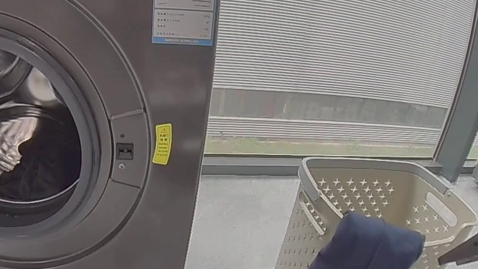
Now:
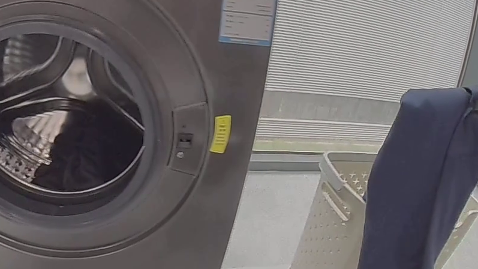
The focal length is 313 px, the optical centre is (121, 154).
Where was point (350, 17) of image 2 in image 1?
[341, 16]
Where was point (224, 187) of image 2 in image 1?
[177, 198]
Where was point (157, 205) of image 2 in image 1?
[104, 218]
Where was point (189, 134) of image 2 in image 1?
[129, 144]
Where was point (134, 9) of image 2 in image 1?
[60, 14]
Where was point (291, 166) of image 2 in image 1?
[284, 169]
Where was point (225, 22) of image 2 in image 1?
[158, 21]
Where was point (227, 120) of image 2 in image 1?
[167, 128]
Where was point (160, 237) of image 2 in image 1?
[111, 251]
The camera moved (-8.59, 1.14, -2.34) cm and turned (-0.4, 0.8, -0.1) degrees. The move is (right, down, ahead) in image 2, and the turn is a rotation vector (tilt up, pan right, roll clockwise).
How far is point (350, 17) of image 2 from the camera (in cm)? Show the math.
Same point in image 1: (341, 16)
Lens distortion: too large to triangulate
Depth by eye: about 102.7 cm
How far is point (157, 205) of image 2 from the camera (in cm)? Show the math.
Same point in image 1: (104, 218)
Lens distortion: small
Corrected for the turn = (104, 218) rotated by (0.4, -0.8, 0.1) degrees = (100, 216)
Shift in x = 100 - 157 = -57 px
Pixels from centre = 100 - 121 = -21 px
Depth = (focal length * move right - pixels from centre * move ahead) / shift = (313 * (-8.59) - (-21) * (-2.34)) / (-57) = (-2688.67 - 49.14) / (-57) = -2737.81 / (-57) = 48.0 cm
